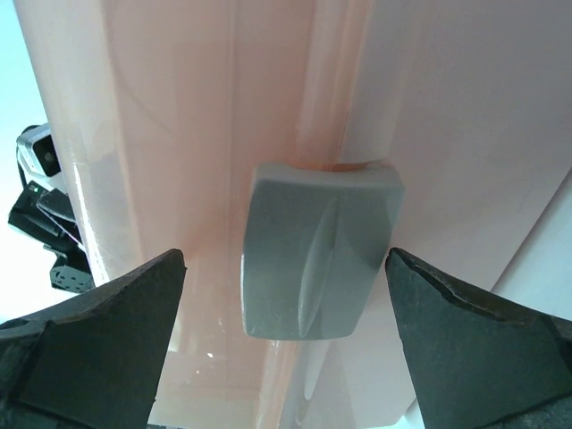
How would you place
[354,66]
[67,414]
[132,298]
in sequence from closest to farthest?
[67,414] < [132,298] < [354,66]

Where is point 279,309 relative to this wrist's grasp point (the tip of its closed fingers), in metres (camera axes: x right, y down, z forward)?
(-0.002, 0.026, 0.009)

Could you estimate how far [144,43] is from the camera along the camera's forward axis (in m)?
0.116

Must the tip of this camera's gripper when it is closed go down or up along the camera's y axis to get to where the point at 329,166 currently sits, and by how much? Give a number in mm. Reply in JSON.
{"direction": "up", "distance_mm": 36}

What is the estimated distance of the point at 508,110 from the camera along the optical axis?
5.32 inches

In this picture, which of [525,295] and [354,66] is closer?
[354,66]

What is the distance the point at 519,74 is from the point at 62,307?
0.541 ft

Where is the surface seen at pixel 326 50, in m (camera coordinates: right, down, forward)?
(0.013, -0.055, 0.116)

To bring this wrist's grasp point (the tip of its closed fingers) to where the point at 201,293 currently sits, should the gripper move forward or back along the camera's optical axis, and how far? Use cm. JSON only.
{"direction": "forward", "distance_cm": 2.6}

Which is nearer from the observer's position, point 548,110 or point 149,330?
point 149,330

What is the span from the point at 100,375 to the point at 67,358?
15 mm

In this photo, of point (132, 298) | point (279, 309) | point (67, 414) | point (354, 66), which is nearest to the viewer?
point (67, 414)

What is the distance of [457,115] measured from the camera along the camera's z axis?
5.30 inches

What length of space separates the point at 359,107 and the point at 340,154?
0.019 meters

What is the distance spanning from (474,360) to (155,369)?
0.096 m

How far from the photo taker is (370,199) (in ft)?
0.425

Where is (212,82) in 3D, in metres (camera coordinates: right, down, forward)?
(-0.027, -0.047, 0.124)

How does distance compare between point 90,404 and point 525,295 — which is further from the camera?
point 525,295

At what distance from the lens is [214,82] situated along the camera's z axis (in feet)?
0.407

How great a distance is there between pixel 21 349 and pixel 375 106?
0.395ft

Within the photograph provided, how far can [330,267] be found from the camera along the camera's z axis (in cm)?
14.5

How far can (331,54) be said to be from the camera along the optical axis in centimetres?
11.7

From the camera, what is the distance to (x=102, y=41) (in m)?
0.115

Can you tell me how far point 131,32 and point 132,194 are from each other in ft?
0.206

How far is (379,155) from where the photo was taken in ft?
0.453

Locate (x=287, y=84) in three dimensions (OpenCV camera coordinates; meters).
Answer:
(-0.001, -0.046, 0.123)

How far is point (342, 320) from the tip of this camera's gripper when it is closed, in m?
0.046
